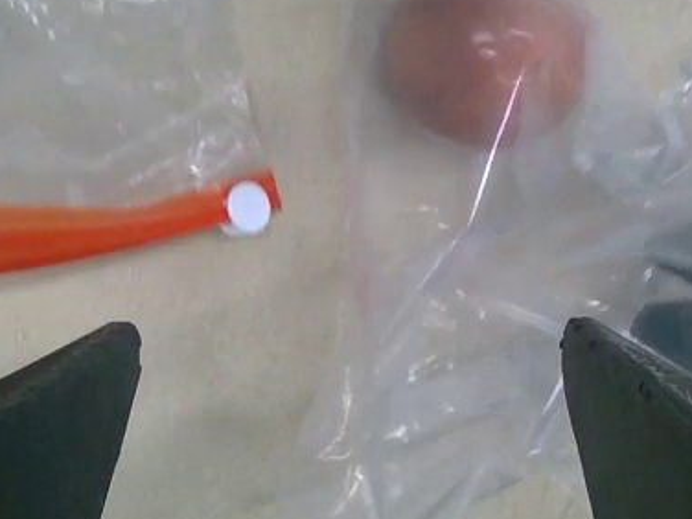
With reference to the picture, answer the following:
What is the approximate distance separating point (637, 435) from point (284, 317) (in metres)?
0.157

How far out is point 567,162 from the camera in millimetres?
286

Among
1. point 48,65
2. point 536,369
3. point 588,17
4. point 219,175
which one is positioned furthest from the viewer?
point 536,369

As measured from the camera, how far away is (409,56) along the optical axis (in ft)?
0.694

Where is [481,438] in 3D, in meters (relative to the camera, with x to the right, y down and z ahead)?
(0.056, 0.074, 0.299)

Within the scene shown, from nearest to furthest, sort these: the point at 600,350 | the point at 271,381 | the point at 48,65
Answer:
the point at 600,350 → the point at 48,65 → the point at 271,381

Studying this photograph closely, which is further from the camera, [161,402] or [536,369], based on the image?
[536,369]

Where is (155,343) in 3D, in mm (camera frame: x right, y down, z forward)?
(-60, 26, 231)

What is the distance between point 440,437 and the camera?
28.9 centimetres

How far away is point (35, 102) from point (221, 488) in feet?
0.458

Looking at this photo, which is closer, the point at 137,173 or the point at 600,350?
the point at 600,350

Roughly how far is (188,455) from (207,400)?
20 millimetres

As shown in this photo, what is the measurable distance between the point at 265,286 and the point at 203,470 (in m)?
0.066

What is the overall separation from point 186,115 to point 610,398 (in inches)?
6.01

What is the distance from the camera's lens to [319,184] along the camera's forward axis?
9.56 inches

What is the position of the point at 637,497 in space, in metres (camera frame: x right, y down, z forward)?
(0.043, 0.035, 0.106)

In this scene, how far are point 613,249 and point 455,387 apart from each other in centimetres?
9.4

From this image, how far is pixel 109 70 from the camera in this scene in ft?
0.680

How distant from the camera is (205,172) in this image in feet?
0.740

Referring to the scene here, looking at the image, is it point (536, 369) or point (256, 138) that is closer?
point (256, 138)

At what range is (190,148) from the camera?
222 mm

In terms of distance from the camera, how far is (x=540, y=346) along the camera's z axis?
0.989ft

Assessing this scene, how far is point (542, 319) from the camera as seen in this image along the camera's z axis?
0.299 meters
